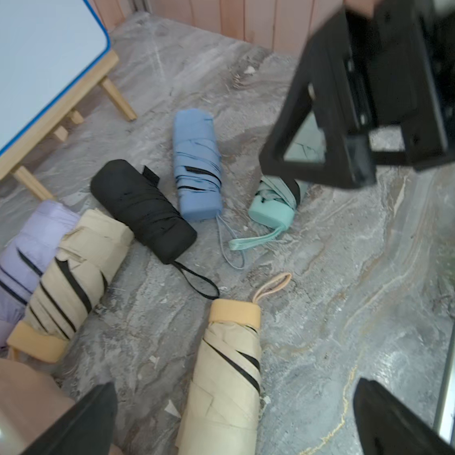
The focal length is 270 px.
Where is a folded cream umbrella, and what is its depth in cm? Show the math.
Pixel: (228, 347)
Edges: (195, 366), (261, 379)
Size in the image = sqrt((261 - 195)^2 + (379 - 366)^2) = 67 px
Actual size ≈ 6.0 cm
Depth = focal length * actual size / size in the image = 270 * 6.0 / 67 = 24.2 cm
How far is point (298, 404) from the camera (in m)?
0.260
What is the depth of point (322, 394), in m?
0.264
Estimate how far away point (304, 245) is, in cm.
33.1
